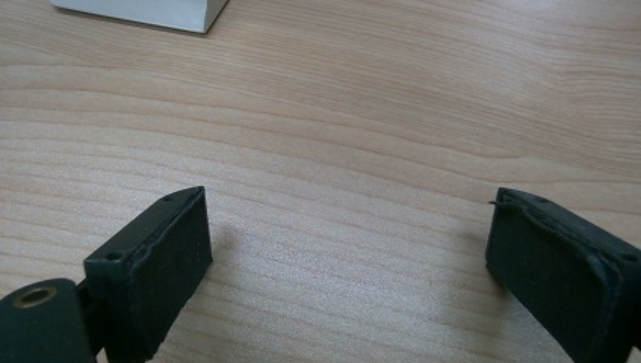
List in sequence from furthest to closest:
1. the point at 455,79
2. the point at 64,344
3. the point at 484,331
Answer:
the point at 455,79 → the point at 484,331 → the point at 64,344

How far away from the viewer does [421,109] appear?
0.13 metres

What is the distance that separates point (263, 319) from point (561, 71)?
15.0 cm

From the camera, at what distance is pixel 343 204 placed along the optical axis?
109 millimetres

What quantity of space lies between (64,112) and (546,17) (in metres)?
0.21

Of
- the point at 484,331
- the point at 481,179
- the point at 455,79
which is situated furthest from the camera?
the point at 455,79

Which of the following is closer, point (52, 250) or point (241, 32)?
point (52, 250)

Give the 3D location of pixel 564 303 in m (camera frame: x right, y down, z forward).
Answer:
(0.047, 0.024, 0.063)

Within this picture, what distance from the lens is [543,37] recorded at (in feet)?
0.48

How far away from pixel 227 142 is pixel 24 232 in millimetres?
70

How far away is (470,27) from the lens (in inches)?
5.81

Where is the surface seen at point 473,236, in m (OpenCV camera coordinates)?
(0.049, 0.018, 0.104)

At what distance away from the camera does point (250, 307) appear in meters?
0.09

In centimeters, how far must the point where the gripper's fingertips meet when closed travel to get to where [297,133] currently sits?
3.1

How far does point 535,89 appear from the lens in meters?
0.13

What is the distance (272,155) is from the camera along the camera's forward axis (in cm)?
11.7

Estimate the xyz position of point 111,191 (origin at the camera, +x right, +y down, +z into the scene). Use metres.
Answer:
(-0.071, 0.003, 0.111)

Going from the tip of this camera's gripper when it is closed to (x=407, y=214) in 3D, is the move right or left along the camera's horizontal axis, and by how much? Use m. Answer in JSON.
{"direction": "right", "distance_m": 0.020}

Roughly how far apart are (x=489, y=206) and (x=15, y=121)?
0.574 ft

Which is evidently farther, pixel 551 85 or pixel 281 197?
pixel 551 85

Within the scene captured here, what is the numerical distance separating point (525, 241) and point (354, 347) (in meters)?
0.05

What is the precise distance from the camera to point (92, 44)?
0.14 meters

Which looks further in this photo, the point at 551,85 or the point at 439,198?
the point at 551,85

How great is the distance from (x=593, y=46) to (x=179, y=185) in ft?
0.59

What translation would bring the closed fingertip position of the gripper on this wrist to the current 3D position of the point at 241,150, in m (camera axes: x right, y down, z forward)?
(-0.037, -0.018, 0.006)

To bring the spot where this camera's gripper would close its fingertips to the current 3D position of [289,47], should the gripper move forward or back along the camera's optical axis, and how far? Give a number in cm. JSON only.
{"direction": "forward", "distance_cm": 2.9}

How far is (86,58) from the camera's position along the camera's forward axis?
0.14 meters
